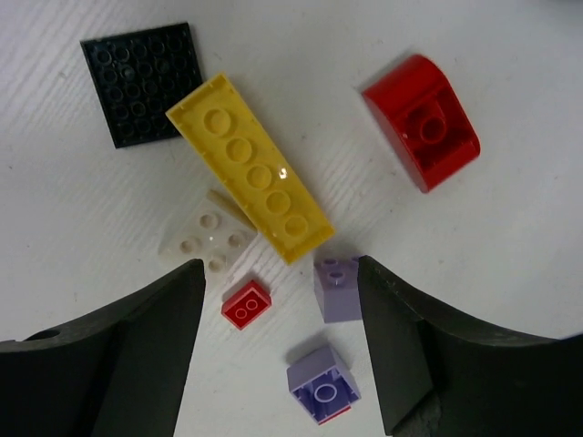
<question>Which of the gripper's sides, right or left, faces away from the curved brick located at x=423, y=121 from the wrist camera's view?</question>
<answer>left</answer>
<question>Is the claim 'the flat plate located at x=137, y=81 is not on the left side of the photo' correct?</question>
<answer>no</answer>
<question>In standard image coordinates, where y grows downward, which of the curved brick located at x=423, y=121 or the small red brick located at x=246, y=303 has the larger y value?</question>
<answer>the small red brick</answer>
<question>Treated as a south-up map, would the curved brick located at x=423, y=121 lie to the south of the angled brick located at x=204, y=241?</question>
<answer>yes</answer>
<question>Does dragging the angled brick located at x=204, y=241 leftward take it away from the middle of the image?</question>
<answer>yes</answer>
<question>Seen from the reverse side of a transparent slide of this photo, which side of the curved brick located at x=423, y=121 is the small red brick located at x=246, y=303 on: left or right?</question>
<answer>right</answer>
